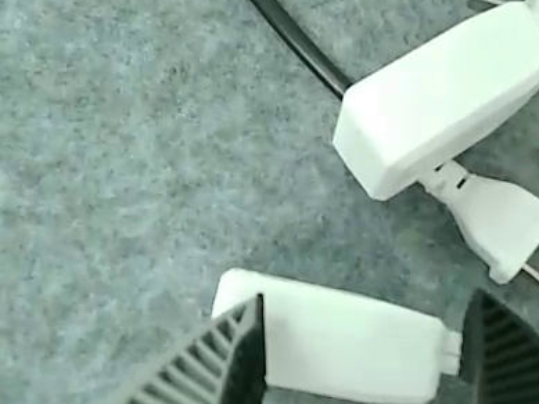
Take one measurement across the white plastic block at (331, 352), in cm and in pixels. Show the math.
Actual size ≈ 2.2 cm
Opposite edges: (323, 394), (345, 290)
Size in the image = √((345 − 323)² + (394 − 290)²) = 106 px
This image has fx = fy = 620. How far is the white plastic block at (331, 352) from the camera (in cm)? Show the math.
Distance = focal length × actual size / size in the image = 620 × 2.2 / 106 = 12.9 cm
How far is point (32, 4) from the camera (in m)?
0.157
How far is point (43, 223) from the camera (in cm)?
15.1
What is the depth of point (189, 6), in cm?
16.4
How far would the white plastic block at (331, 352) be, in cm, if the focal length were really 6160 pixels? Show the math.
Distance = focal length × actual size / size in the image = 6160 × 2.2 / 106 = 127.8 cm
